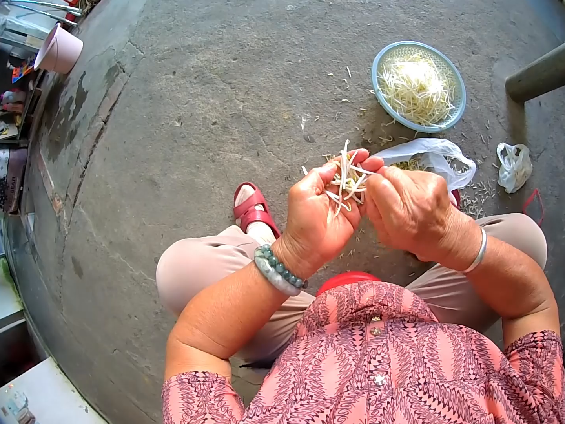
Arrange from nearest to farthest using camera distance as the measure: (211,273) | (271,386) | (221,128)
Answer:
(271,386)
(211,273)
(221,128)

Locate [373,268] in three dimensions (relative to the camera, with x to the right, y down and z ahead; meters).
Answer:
(0.273, 0.173, 0.681)

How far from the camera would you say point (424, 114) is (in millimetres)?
539

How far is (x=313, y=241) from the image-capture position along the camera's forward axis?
247mm

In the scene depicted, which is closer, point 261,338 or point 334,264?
point 261,338

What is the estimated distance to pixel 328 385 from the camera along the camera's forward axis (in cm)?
18.9

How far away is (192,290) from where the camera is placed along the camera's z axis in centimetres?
29.0

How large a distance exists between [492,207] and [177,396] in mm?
953

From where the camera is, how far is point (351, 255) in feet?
2.261

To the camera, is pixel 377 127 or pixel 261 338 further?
pixel 377 127

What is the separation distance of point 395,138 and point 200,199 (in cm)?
66.0

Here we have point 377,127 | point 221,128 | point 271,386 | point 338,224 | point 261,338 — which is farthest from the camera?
point 221,128

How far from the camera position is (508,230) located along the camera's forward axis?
24.3 cm

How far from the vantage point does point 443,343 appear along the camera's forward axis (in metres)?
0.191

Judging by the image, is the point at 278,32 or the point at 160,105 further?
the point at 160,105

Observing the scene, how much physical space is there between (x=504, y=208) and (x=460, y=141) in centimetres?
29.9

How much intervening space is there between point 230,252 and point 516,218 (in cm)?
46.4

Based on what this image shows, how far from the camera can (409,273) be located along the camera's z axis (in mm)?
663

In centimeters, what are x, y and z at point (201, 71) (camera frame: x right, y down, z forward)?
(-31.3, -51.8, 75.1)

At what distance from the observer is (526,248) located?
8.71 inches

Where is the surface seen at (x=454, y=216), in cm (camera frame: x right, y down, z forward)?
(17.8, 0.5, 20.5)

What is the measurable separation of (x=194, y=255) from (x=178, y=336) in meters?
0.113

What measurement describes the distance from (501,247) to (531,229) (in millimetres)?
150
